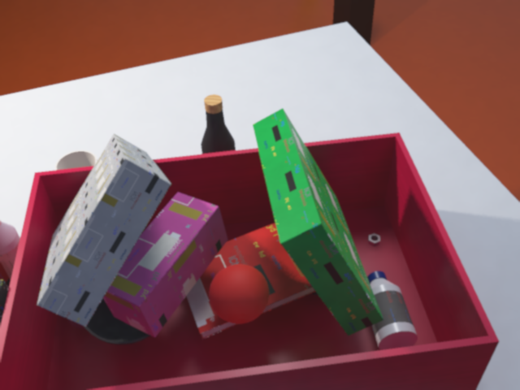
Input: pixel 500,122 or the box located at 166,263 nearer to camera
Output: box located at 166,263
Input: How much more distant from the viewpoint is the bottle located at 392,314 than pixel 464,370? Report lengths in inches.
Output: 4.7
Input: What's the range from the camera to pixel 249,144? Report lengths in inches.
Output: 48.4
Input: Find the distance between pixel 366,266 and the camera. Report lengths in inches.
Output: 38.8
Input: What's the distance between pixel 110,317 and the box located at 166,263? Report lengths in inches.
Output: 6.8
Input: How far is the bottle located at 392,314 located from pixel 500,122? Report lengths in inches.
Output: 86.1
Input: Is distance camera to pixel 110,317 smaller than 60 inches?
Output: Yes.
Input: Can you tell how far pixel 0,225 is from the camera? Report lengths in inches.
Output: 36.1
